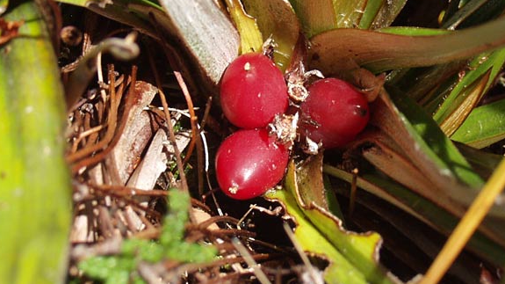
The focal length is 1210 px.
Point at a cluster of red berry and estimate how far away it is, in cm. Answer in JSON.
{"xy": [271, 115], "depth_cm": 16.0}
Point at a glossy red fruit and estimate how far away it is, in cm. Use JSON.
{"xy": [250, 163], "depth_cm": 15.8}
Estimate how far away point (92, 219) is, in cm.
15.5
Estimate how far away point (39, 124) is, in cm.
14.3
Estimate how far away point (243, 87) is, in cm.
15.6
